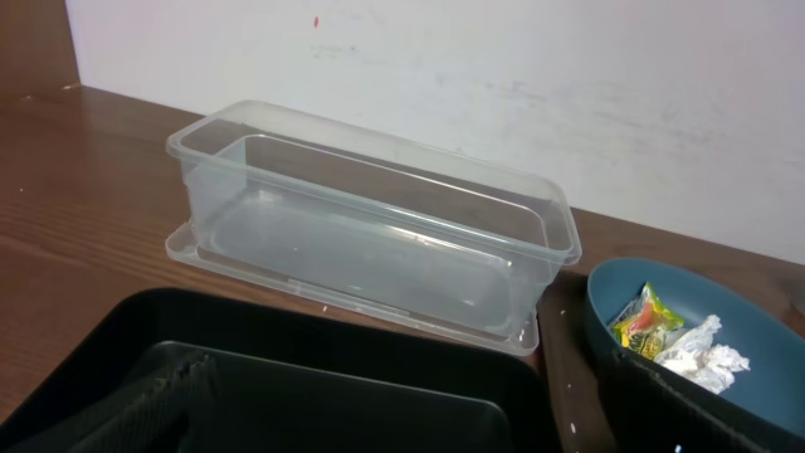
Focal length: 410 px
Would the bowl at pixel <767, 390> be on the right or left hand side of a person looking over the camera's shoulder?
Right.
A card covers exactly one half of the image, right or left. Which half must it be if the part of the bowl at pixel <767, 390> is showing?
Left.
